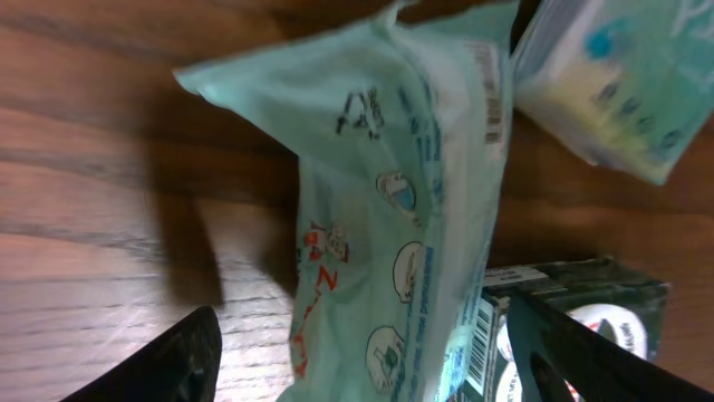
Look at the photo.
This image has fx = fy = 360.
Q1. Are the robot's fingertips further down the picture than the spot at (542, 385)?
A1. no

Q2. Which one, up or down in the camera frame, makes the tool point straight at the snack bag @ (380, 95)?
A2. up

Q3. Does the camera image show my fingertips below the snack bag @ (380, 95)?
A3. yes

